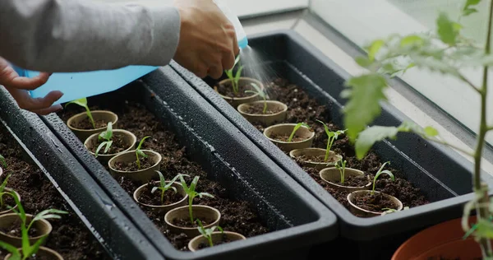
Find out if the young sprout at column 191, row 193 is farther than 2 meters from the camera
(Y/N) N.
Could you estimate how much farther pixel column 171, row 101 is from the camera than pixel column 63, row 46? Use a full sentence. Taking pixel column 63, row 46 as the reference, pixel column 171, row 101 is farther away by 0.48 meters.
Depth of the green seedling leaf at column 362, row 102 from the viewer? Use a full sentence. Seen from the camera, the green seedling leaf at column 362, row 102 lies at a depth of 1.16 meters.
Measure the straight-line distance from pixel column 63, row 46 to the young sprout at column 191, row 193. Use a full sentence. In the real scene, pixel column 63, row 46 and the young sprout at column 191, row 193 are separated by 0.32 meters, point to point.
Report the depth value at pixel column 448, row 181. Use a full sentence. From the lens, pixel column 448, row 181 is about 1.57 meters away.
